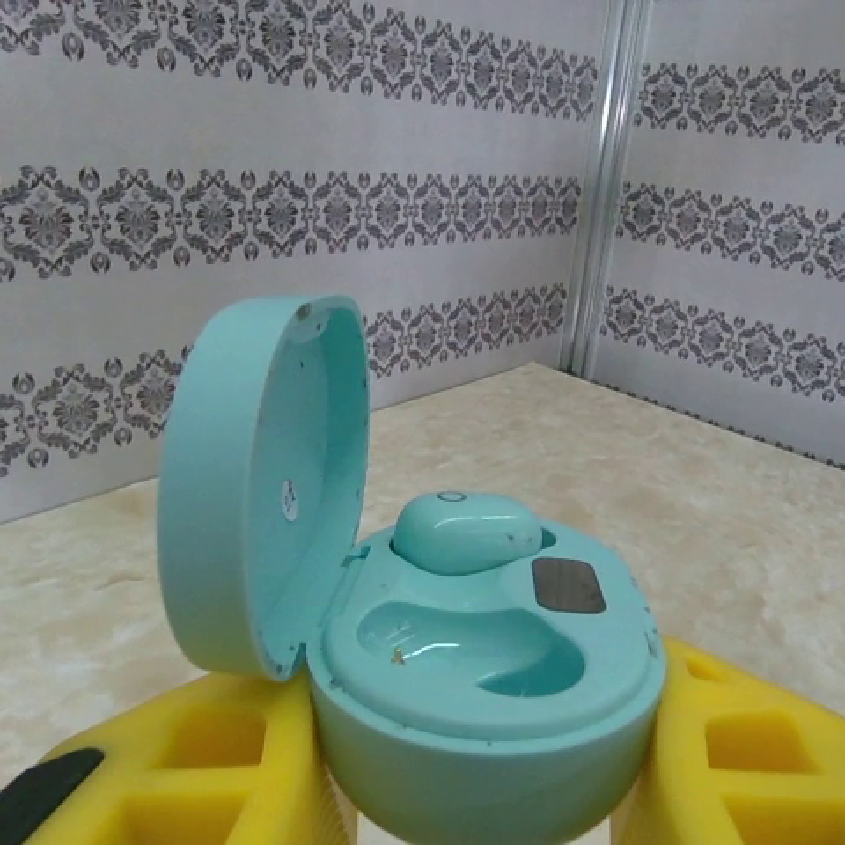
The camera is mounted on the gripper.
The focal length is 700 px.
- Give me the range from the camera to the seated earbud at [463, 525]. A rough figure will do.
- 9 centimeters
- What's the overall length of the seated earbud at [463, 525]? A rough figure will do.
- 2 centimeters
